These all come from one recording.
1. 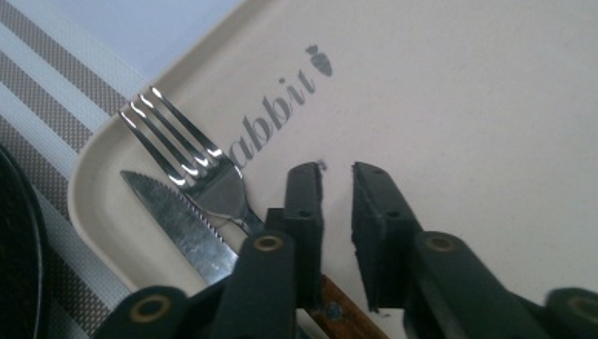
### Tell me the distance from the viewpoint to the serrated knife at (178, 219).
approx. 13.7 cm

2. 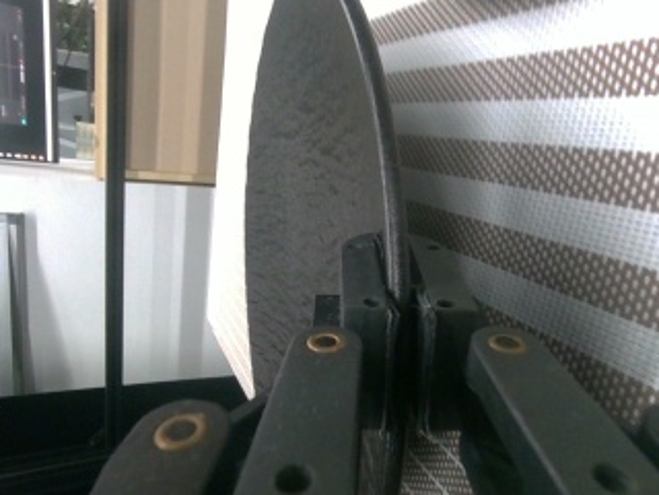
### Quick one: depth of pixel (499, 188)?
approx. 12.2 cm

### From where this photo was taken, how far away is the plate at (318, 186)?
approx. 17.4 cm

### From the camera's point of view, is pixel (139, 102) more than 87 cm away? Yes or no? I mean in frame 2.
yes

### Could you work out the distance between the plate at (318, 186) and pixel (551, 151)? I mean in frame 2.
approx. 8.9 cm

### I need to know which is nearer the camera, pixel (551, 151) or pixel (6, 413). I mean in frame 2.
pixel (551, 151)

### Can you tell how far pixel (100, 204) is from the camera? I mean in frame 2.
approx. 128.0 cm

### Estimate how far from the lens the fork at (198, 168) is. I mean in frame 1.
approx. 14.5 cm

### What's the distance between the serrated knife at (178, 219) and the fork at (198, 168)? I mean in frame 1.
approx. 2.3 cm

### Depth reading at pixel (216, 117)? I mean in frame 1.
approx. 15.4 cm

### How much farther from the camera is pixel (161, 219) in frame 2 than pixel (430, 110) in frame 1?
124.2 cm

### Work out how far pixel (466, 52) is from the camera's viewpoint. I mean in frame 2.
approx. 13.3 cm

